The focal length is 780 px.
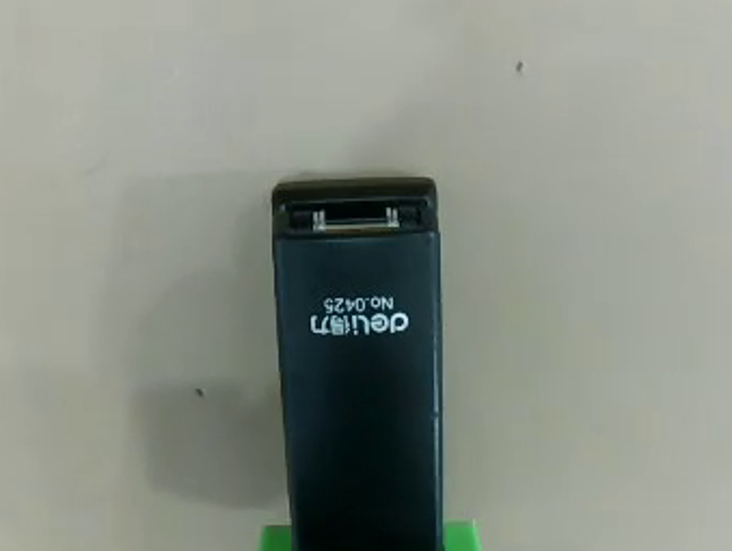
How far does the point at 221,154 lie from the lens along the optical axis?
0.503ft

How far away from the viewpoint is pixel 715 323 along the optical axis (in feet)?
0.570

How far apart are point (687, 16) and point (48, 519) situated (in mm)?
190

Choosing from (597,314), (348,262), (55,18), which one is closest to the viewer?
(348,262)

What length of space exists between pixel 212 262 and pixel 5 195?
47 mm

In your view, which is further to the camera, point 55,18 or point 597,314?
point 597,314

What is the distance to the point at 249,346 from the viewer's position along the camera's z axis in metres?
0.169

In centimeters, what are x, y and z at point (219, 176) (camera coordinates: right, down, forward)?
(-2.9, -2.0, 15.5)

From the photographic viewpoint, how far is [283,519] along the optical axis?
18.5 centimetres

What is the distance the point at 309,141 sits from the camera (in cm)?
15.4

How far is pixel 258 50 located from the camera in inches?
5.78

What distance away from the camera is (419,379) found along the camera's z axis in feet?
0.394

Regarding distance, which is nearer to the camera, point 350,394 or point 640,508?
point 350,394

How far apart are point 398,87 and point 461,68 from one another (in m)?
0.013

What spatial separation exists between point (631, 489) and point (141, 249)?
0.438ft

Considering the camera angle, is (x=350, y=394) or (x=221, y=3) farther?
(x=221, y=3)

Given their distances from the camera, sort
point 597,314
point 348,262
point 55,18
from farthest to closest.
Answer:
1. point 597,314
2. point 55,18
3. point 348,262

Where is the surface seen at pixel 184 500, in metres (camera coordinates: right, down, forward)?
(-0.044, 0.054, 0.181)

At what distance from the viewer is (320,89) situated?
0.150 meters

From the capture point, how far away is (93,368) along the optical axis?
0.167 meters

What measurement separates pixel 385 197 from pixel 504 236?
49mm

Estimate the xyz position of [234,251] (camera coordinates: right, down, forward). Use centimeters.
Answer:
(-2.7, -0.5, 16.1)

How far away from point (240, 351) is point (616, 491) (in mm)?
101
